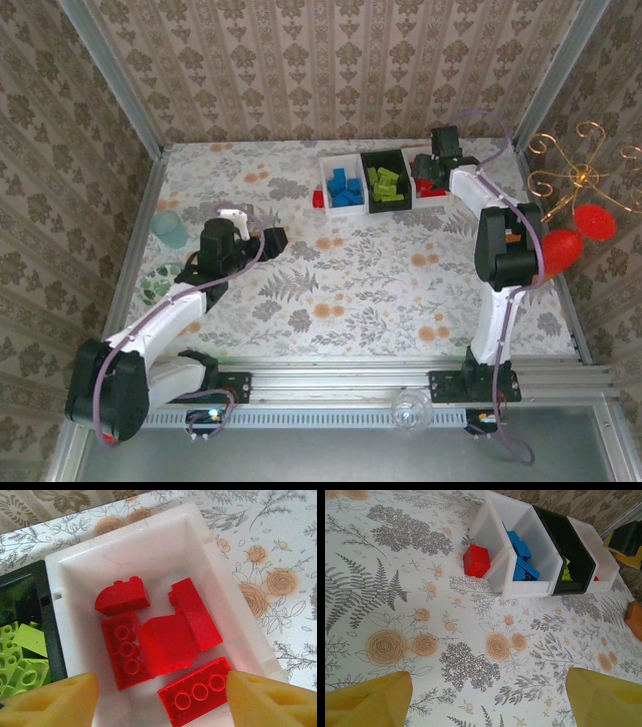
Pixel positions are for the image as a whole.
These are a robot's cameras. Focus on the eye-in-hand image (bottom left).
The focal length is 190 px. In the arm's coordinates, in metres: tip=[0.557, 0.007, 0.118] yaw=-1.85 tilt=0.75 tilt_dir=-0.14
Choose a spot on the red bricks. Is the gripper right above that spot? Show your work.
Red bricks: pixel (163, 643)
Going straight down, the gripper lands at: (174, 675)
Gap right in the picture ≈ -0.006 m
Gap up in the picture ≈ 0.027 m
Picture right, in the arm's axes = (cos(yaw), sin(yaw)) = (cos(-1.85), sin(-1.85)) = (-0.276, -0.961)
Picture up, in the arm's axes = (-sin(yaw), cos(yaw)) = (0.961, -0.276)
Move = gap right * picture right + gap up * picture up = -0.006 * (-0.276, -0.961) + 0.027 * (0.961, -0.276) = (0.028, -0.002) m
New position = tip + move = (0.557, 0.007) + (0.028, -0.002) = (0.585, 0.005) m
Distance to move = sqrt(0.028^2 + (-0.002)^2) = 0.028 m
Lined up (within 0.02 m)? 0.028 >= 0.02, so no
